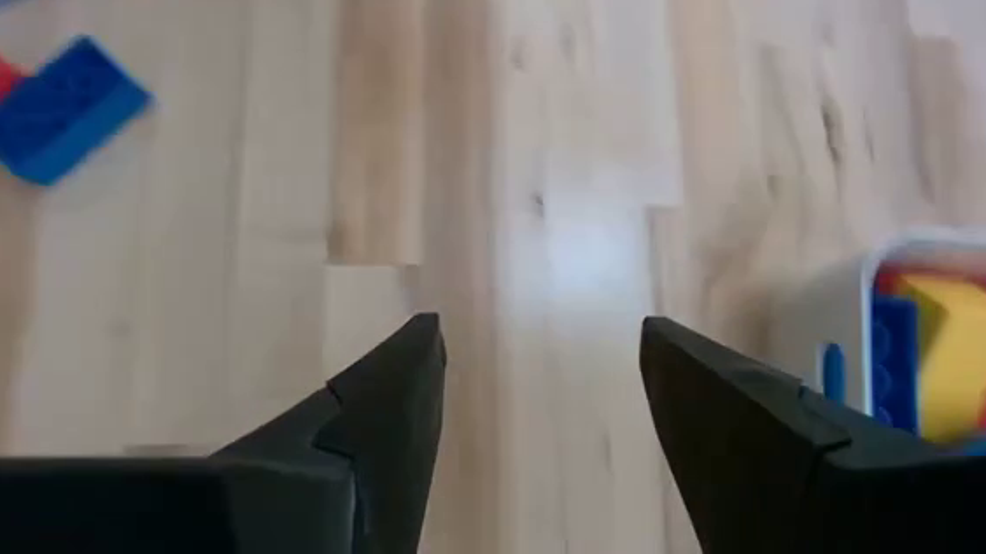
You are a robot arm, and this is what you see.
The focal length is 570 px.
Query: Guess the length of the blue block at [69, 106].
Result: Roughly 64 mm
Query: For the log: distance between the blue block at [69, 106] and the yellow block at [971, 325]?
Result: Roughly 381 mm
